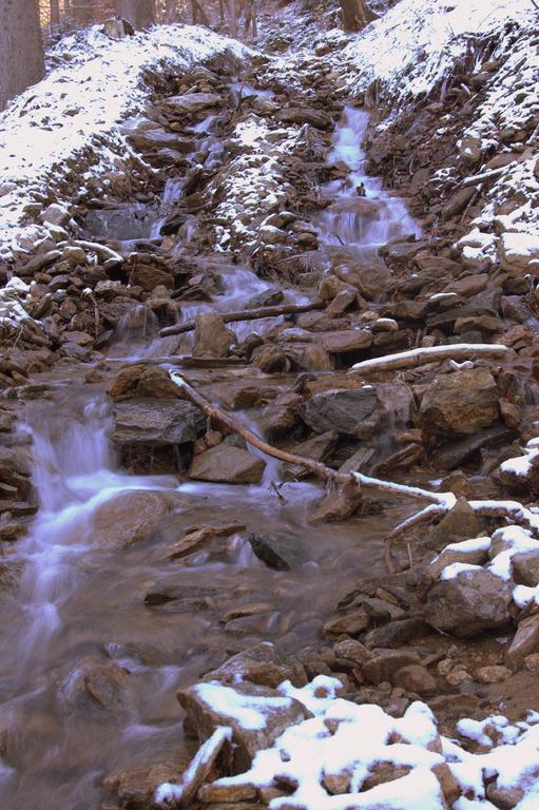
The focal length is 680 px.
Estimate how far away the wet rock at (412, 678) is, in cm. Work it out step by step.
Endpoints: (393, 680), (435, 680)
Actual size ≈ 16.8 cm
Size in the image = 435 - 393 = 42 px
Distance from the camera = focal length * actual size / size in the image = 680 * 16.8 / 42 = 272.0 cm
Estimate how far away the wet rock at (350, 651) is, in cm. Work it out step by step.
Endpoints: (334, 644), (371, 657)
Actual size ≈ 16.8 cm
Size in the image = sqrt((371 - 334)^2 + (657 - 644)^2) = 39 px
Distance from the camera = focal length * actual size / size in the image = 680 * 16.8 / 39 = 292.9 cm
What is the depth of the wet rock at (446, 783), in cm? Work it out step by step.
Endpoints: (432, 767), (451, 809)
Actual size ≈ 13.9 cm
Size in the image = sqrt((451 - 432)^2 + (809 - 767)^2) = 46 px
Distance from the camera = focal length * actual size / size in the image = 680 * 13.9 / 46 = 205.5 cm
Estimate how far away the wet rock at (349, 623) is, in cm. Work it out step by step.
Endpoints: (323, 633), (369, 615)
Actual size ≈ 23.0 cm
Size in the image = sqrt((369 - 323)^2 + (633 - 615)^2) = 49 px
Distance from the camera = focal length * actual size / size in the image = 680 * 23.0 / 49 = 319.2 cm
